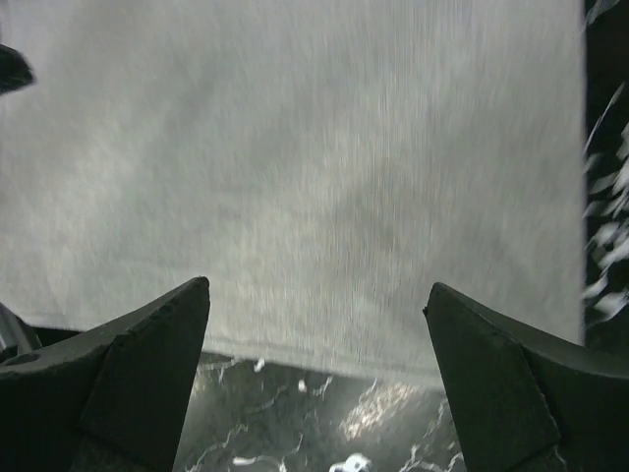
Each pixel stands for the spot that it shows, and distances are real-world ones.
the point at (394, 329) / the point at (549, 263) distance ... 89 millimetres
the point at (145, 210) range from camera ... 304 millimetres
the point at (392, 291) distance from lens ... 226 millimetres
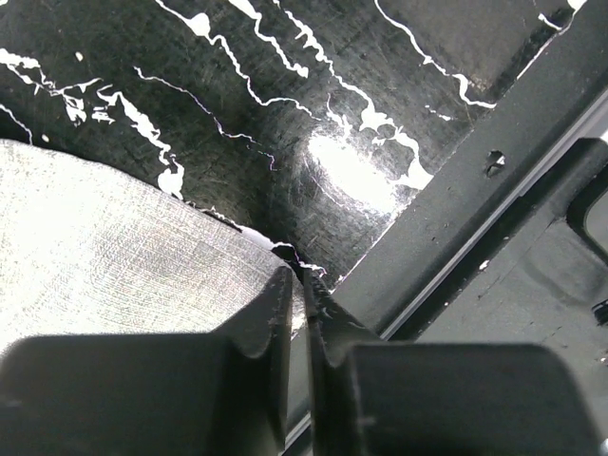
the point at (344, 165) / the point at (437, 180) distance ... 39 millimetres
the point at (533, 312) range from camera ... 165 millimetres
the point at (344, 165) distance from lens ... 144 millimetres
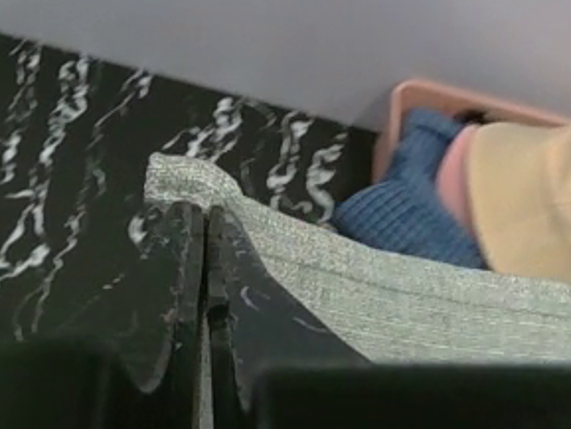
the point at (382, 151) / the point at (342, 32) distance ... 124 millimetres
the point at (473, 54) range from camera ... 726 millimetres
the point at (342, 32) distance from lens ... 723 millimetres
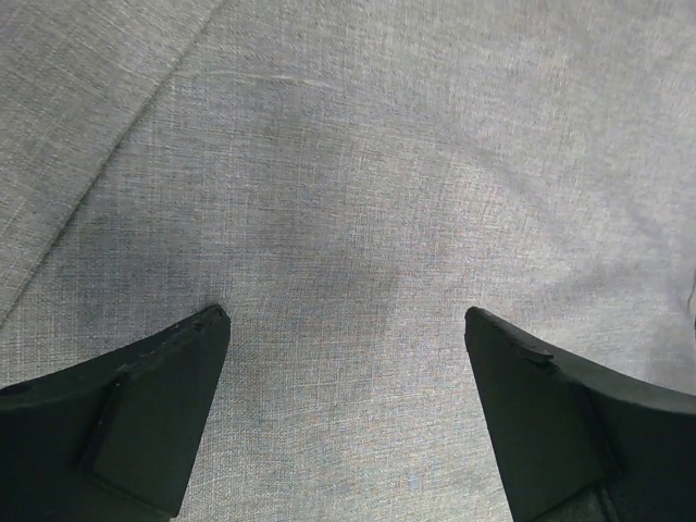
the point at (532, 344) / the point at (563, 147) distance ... 151 millimetres
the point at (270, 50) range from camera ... 149 millimetres
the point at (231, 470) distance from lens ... 160 millimetres
